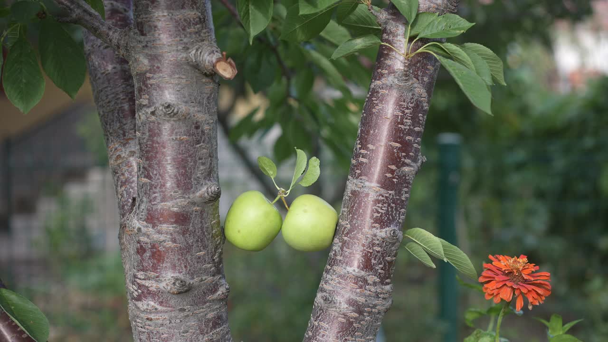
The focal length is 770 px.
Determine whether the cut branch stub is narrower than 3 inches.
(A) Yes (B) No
(A)

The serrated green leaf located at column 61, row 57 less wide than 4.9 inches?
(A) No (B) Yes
(B)

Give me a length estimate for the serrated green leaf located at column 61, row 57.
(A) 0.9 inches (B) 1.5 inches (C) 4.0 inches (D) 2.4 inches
(C)

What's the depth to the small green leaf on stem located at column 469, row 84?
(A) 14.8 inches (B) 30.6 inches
(B)

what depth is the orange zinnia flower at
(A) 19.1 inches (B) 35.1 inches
(B)

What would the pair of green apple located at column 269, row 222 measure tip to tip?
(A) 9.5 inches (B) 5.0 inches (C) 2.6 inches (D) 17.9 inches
(B)

